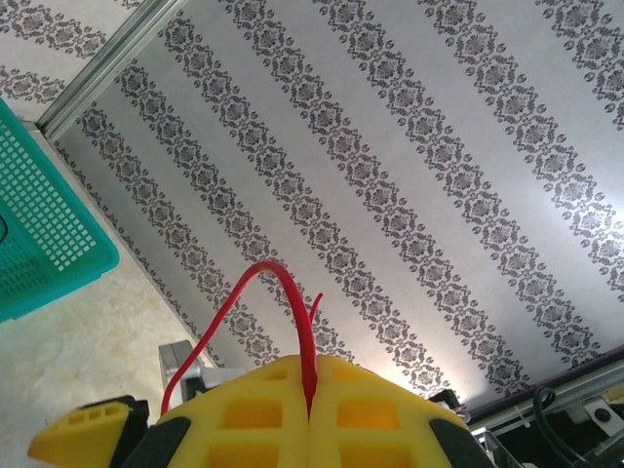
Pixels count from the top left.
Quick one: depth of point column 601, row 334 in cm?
68.8 cm

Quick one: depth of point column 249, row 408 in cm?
7.2 cm

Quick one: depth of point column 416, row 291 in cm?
74.4 cm

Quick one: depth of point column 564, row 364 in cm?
71.4 cm

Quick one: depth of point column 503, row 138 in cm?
65.0 cm

